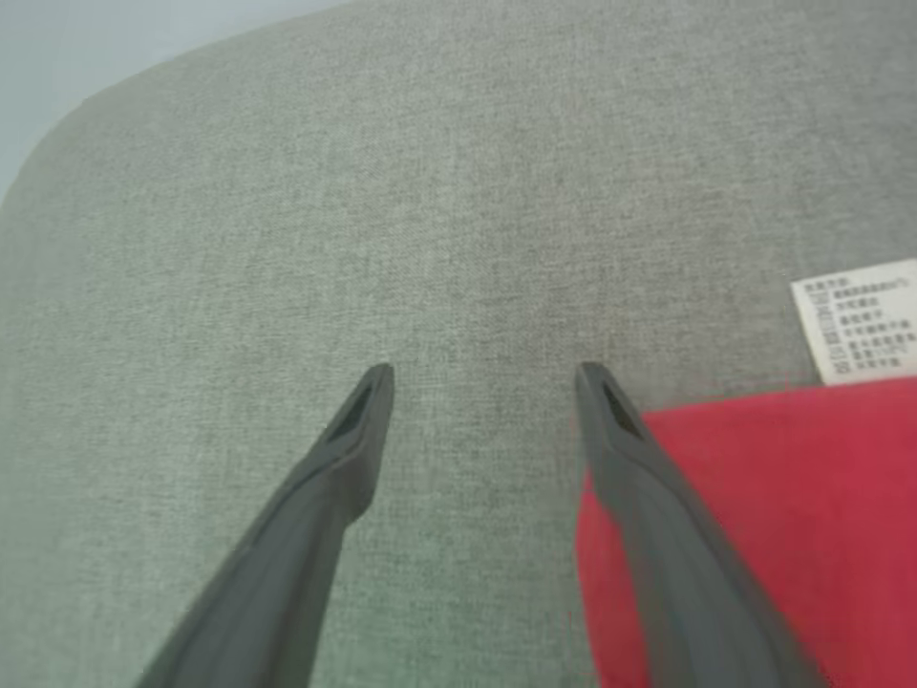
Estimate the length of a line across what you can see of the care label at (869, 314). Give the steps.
True span ≈ 2.5 cm
Endpoints: (860, 267), (882, 379)
Span in the image = √((882 - 860)² + (379 - 267)²) = 114 px
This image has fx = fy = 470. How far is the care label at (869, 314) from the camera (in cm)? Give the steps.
Depth = focal length · true span / span in the image = 470 · 2.5 / 114 = 10.3 cm
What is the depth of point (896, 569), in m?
0.085
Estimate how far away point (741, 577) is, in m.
0.060
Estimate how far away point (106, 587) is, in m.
0.134
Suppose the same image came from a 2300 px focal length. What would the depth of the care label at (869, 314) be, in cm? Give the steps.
Depth = focal length · true span / span in the image = 2300 · 2.5 / 114 = 50.4 cm
